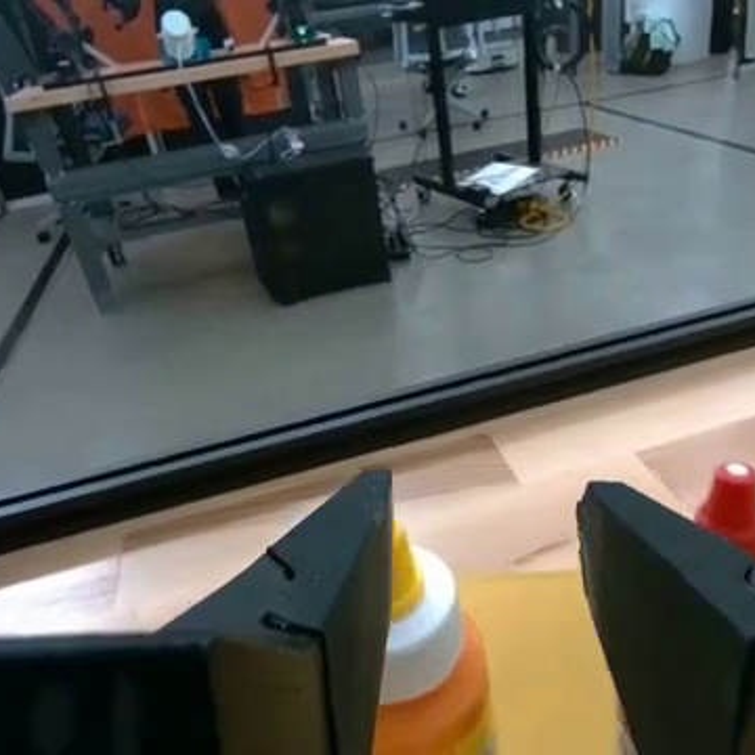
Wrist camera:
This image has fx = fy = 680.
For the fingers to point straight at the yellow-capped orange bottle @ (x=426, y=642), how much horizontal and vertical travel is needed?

Left 11 millimetres, down 29 millimetres.

